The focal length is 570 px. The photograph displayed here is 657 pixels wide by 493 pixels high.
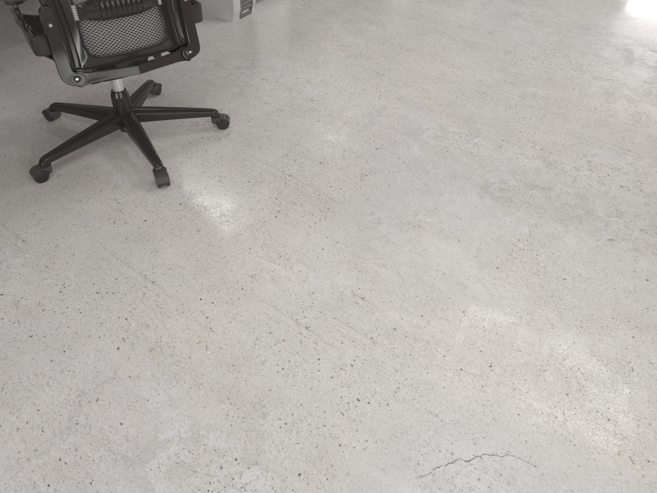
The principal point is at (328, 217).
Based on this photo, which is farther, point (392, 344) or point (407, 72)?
point (407, 72)

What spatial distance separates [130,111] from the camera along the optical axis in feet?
7.40

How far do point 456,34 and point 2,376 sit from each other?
2.82 metres

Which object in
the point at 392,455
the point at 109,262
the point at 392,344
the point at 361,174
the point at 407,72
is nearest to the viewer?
the point at 392,455

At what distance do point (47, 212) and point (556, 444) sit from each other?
1.74m

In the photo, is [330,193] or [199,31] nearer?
[330,193]

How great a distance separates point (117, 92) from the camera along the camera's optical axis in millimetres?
2186

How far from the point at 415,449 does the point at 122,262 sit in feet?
3.45

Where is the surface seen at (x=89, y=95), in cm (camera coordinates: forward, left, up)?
(261, 110, 56)

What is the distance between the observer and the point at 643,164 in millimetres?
2325

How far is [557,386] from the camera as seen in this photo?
1.50 meters

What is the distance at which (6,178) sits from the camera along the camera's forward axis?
2.11 meters

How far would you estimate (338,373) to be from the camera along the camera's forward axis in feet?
4.95

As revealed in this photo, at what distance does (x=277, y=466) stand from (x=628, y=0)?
3.90 m

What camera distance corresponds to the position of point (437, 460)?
134cm

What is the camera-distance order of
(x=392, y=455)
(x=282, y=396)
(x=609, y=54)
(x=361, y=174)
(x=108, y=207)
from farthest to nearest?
(x=609, y=54), (x=361, y=174), (x=108, y=207), (x=282, y=396), (x=392, y=455)

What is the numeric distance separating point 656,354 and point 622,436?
315 mm

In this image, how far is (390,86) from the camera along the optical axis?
2769 mm

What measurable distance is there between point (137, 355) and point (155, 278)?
0.28 meters

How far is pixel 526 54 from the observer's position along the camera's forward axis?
3110 mm

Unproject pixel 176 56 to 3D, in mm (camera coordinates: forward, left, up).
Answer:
(1958, 525, 554)

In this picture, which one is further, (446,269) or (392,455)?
(446,269)

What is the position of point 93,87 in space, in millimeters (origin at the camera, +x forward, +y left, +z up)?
(2669, 1101, 611)
